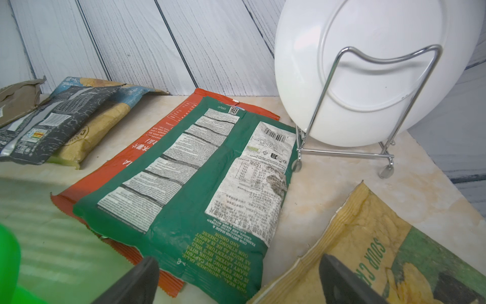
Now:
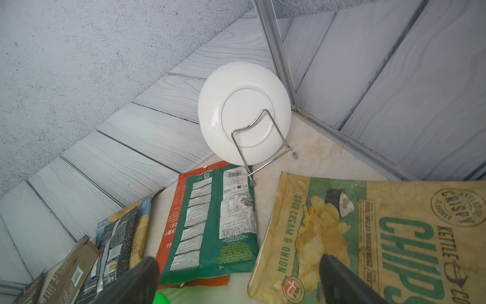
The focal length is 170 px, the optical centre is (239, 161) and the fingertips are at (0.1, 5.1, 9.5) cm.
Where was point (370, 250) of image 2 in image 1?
out of view
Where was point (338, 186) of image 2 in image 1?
[468, 282]
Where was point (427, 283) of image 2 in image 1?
out of view
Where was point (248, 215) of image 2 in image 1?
[271, 209]
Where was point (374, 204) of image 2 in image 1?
out of view
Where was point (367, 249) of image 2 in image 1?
out of view
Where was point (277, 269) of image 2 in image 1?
out of view
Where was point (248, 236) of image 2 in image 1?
[256, 245]
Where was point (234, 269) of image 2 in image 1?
[199, 282]
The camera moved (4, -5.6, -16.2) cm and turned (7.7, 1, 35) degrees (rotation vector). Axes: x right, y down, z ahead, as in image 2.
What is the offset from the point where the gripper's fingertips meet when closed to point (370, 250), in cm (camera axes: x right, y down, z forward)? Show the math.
In image 1: out of view, so can't triangulate
Estimated depth ≈ 22.8 cm
Right of the camera ≈ 17.6 cm
Down from the camera ≈ 11.1 cm
Offset = (right, down, depth) - fingertips = (17.6, 11.1, 22.8) - (0.1, 5.1, 9.5) = (17.5, 6.0, 13.3) cm
Between the fingers? no
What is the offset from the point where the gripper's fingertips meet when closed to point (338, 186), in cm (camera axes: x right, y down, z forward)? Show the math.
In image 1: (468, 282)
Lens distortion: small
Without the rotation = (468, 282) rotated by (-7.7, -1, -35) degrees = (505, 150)
Shift in x = 505 - 338 = 167 px
Pixels from centre = 505 - 239 = 266 px
Depth = (focal length * move right - pixels from centre * move ahead) / shift = (170 * 4 - 266 * (-16.2)) / 167 = (680 - (-4309.2)) / 167 = 4989.2 / 167 = 29.9 cm
Right of the camera ≈ 17.4 cm
Down from the camera ≈ 4.1 cm
Offset = (right, down, depth) - fingertips = (17.4, 4.1, 29.9) - (0.1, 5.1, 9.5) = (17.3, -1.0, 20.4) cm
Between the fingers? no
